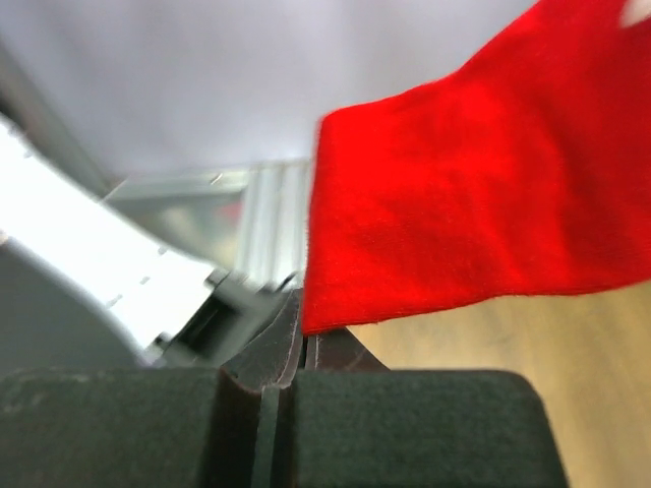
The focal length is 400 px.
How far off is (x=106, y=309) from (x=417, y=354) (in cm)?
25.4

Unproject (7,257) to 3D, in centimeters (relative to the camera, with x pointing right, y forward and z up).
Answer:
(-38.8, 47.8, -1.4)

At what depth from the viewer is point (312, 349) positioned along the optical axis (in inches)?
3.58

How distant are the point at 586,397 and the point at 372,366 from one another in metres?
0.335

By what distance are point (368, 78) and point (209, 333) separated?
317mm

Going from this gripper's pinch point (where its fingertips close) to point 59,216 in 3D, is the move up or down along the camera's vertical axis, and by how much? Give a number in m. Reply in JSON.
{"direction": "up", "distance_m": 0.038}

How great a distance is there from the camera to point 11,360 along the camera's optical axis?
0.396 meters

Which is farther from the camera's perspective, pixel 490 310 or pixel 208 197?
pixel 208 197

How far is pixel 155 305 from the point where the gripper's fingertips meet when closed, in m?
0.128

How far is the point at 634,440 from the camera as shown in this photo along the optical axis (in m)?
0.302

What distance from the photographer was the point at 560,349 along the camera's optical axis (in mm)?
349

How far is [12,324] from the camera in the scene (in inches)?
16.56

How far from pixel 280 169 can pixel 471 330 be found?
30.4cm

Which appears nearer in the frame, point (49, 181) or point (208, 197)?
point (49, 181)

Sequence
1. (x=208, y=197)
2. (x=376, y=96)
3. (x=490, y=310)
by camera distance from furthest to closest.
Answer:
(x=208, y=197) > (x=376, y=96) > (x=490, y=310)

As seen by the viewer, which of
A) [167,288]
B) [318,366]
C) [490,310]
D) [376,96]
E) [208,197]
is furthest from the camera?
[208,197]

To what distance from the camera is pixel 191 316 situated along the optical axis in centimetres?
23.4

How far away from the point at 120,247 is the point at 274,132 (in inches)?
11.12

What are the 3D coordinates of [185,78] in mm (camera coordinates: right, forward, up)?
(-152, 422, 178)

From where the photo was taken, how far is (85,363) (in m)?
0.386

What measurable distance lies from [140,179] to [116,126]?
0.080 m

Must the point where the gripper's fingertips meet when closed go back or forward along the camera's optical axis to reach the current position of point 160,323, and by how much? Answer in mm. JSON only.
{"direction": "forward", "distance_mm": 80}

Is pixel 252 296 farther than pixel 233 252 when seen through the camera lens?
No

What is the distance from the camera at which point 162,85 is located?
42.9cm

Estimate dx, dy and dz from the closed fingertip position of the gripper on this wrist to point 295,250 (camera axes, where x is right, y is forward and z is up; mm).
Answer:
(-30, 292, 15)

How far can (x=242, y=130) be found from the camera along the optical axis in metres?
0.479

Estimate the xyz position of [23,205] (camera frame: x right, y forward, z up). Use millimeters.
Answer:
(-185, 240, 24)
